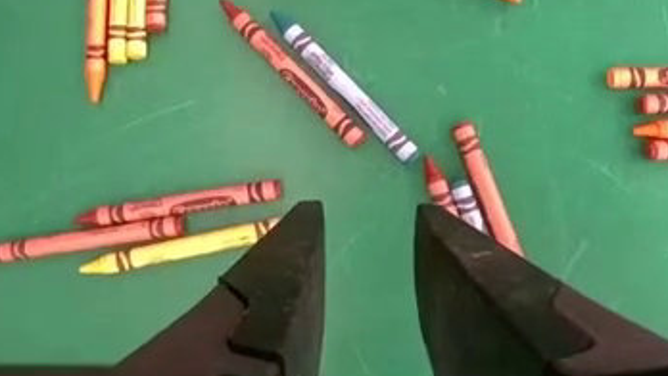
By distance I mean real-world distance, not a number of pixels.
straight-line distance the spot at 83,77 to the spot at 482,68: 181 mm
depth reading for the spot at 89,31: 274 mm
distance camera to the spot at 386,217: 273 mm
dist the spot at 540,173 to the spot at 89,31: 210 mm
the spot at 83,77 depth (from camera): 278 mm
